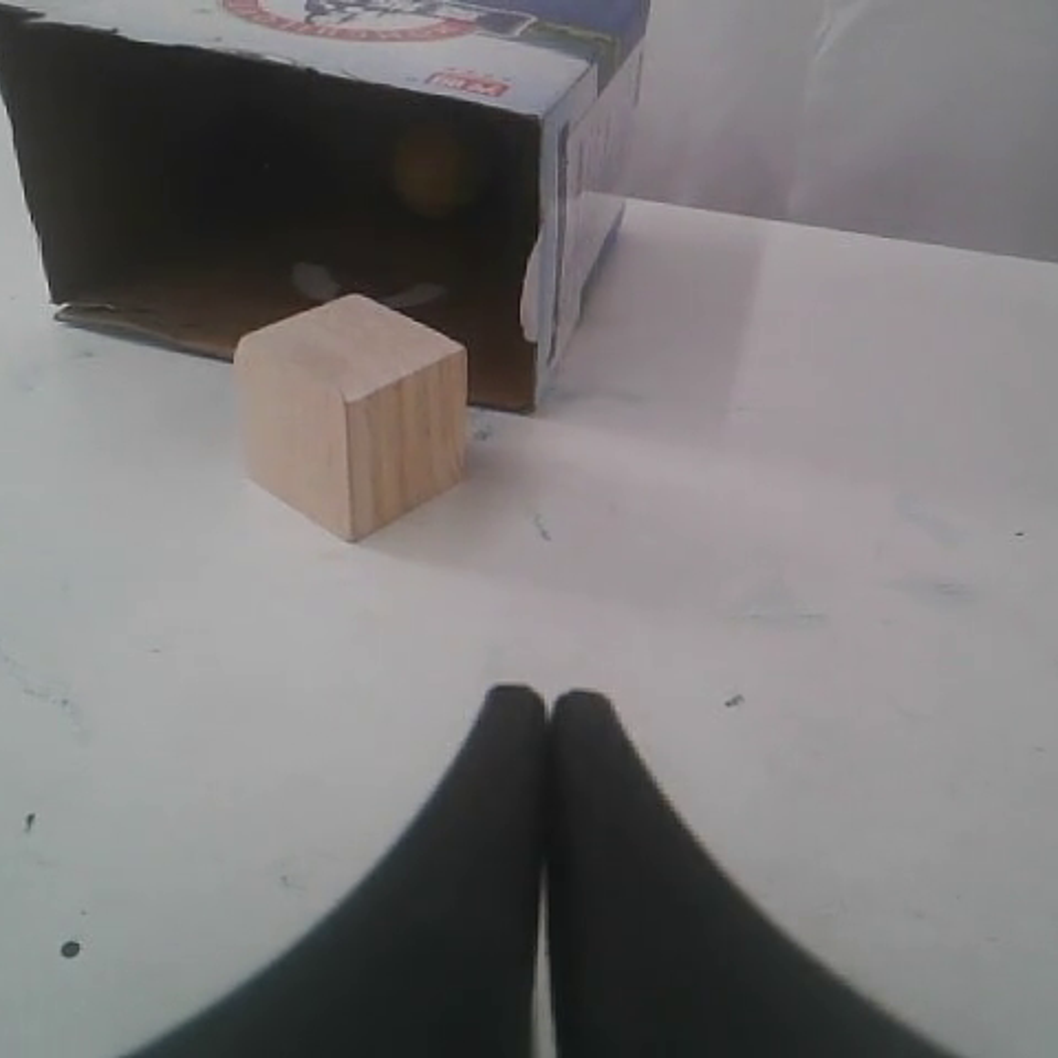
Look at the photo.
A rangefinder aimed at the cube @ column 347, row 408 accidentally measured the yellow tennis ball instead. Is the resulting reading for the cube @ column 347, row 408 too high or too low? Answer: too high
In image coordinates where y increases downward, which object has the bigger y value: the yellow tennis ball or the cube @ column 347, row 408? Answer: the cube
